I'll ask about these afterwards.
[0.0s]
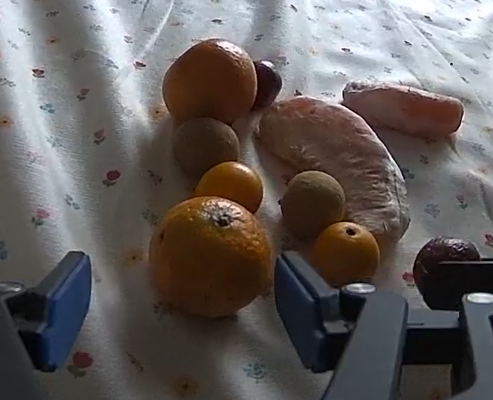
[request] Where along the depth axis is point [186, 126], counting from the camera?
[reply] 22.5 centimetres
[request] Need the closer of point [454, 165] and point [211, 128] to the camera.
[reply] point [211, 128]
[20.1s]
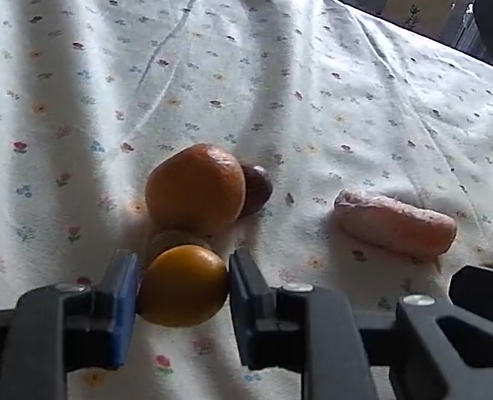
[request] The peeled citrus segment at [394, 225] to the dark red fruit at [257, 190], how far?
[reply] 7.4 centimetres
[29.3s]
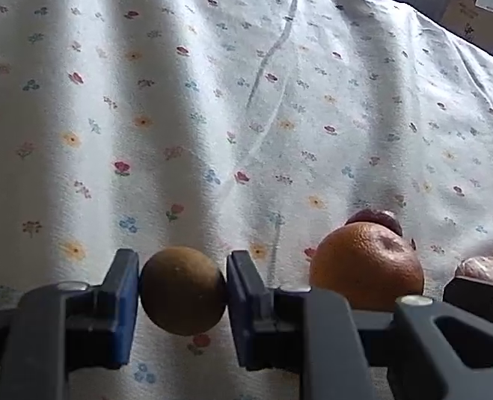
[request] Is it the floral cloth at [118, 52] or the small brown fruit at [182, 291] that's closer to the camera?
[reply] the small brown fruit
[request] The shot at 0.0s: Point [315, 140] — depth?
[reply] 24.9 centimetres
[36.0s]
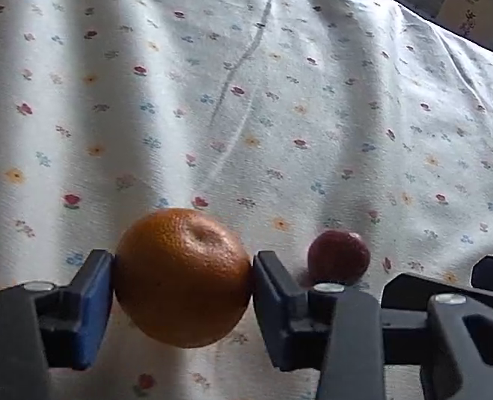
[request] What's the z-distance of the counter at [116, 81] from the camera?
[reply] 26.4 centimetres
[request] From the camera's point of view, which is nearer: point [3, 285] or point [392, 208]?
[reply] point [3, 285]
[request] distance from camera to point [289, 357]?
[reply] 11.0 centimetres
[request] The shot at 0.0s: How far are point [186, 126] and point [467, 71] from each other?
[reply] 24.3 centimetres
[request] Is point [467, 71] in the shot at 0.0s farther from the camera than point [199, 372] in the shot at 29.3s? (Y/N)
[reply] Y
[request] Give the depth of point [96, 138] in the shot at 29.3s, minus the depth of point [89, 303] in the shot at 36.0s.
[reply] 10.7 centimetres
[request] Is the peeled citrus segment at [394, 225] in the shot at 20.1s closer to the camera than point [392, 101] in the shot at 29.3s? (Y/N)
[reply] Y
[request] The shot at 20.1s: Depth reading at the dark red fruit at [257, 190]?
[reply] 26.1 centimetres
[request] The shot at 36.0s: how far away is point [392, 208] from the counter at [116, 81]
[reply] 14.9 centimetres
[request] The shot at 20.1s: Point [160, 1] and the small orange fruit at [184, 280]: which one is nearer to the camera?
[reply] the small orange fruit at [184, 280]
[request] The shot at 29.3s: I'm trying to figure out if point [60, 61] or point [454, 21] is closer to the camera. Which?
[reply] point [60, 61]
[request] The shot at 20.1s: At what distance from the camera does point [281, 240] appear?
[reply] 26.5 centimetres
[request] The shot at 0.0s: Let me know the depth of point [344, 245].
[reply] 20.0 centimetres
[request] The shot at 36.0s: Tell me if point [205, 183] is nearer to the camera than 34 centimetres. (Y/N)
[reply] Y
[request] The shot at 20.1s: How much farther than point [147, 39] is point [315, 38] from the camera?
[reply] 9.2 centimetres
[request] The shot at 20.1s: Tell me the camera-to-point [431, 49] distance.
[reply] 52.8 centimetres
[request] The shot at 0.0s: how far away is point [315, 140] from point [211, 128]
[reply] 5.2 centimetres
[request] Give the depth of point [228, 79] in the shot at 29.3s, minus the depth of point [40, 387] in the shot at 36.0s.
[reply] 22.3 centimetres
